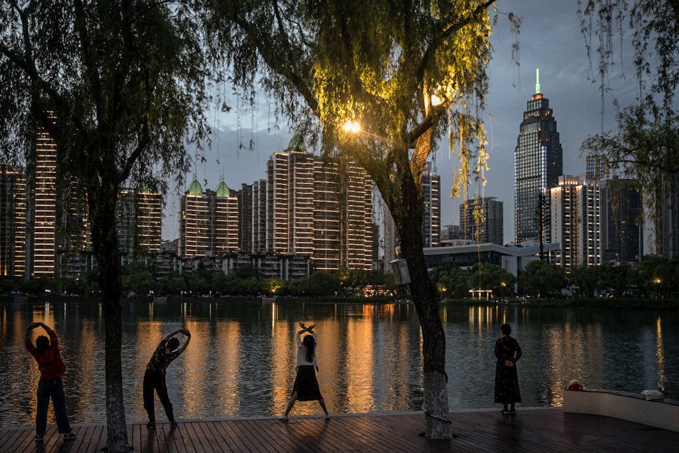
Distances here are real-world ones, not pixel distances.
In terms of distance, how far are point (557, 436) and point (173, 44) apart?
9730 mm

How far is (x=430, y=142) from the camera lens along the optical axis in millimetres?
13188

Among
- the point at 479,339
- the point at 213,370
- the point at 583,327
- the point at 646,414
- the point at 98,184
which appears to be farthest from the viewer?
the point at 583,327

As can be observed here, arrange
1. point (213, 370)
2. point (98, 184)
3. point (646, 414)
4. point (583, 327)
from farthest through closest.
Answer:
point (583, 327) → point (213, 370) → point (646, 414) → point (98, 184)

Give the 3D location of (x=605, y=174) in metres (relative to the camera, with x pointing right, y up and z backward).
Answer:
(6.82, 1.34, -17.08)

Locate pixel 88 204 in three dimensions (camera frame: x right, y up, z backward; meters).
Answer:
(-4.24, 0.37, -11.27)

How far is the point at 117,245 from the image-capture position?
11281mm

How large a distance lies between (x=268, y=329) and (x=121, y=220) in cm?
4745

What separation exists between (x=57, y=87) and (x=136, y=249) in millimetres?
3080

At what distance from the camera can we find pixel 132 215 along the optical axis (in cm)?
1189

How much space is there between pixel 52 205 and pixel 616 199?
13.1 metres

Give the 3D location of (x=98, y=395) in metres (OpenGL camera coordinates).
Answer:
(-8.49, -5.96, -23.48)

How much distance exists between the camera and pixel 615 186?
17047 mm

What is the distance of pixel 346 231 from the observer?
13203mm

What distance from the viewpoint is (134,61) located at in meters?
11.0

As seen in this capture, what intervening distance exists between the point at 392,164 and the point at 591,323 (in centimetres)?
6112

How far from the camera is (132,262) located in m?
12.1

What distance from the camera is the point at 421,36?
470 inches

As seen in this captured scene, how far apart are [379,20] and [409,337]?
39.2 m

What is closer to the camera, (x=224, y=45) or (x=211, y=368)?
(x=224, y=45)

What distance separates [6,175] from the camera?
40.6 ft

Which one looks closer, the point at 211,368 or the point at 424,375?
the point at 424,375
